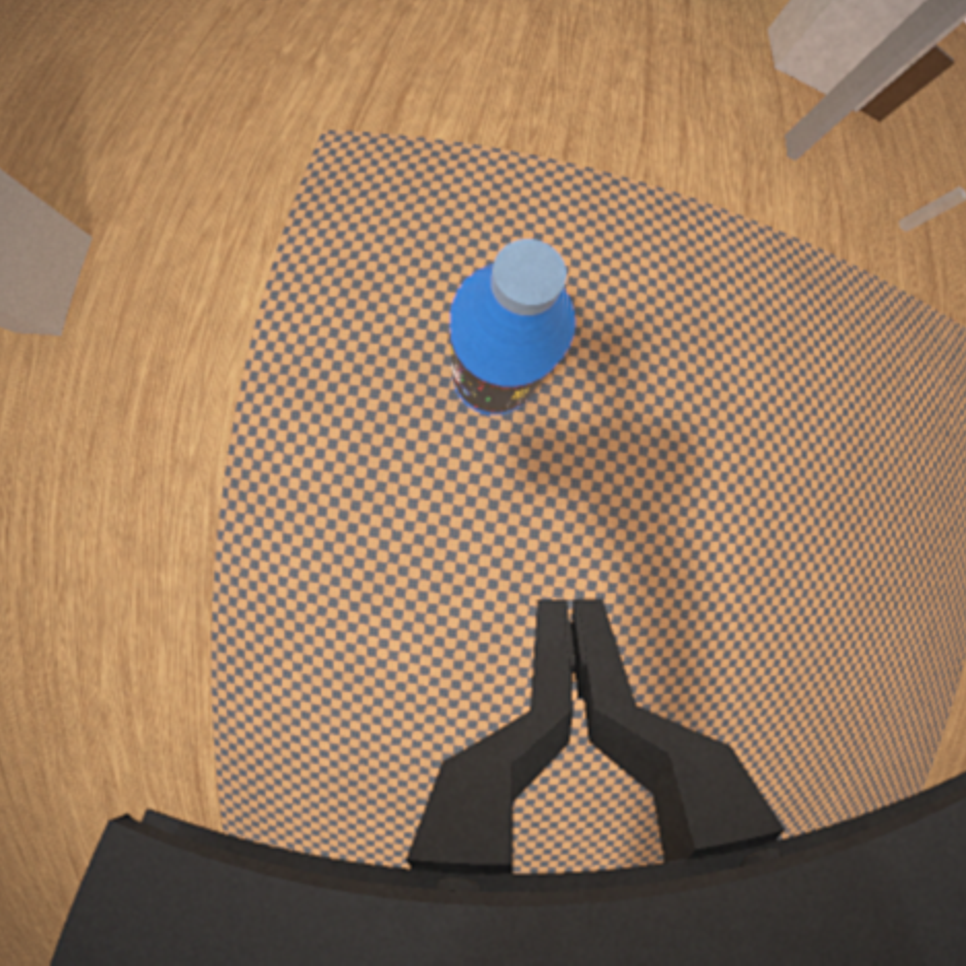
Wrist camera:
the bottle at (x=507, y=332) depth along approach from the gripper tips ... 15.0 centimetres.
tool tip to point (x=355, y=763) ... 37.6 centimetres.
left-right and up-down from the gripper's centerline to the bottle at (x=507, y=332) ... Left 1.5 centimetres, then up 3.1 centimetres.
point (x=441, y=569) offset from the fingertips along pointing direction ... 23.1 centimetres.
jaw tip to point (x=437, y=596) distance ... 29.5 centimetres.
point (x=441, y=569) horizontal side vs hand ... Left.
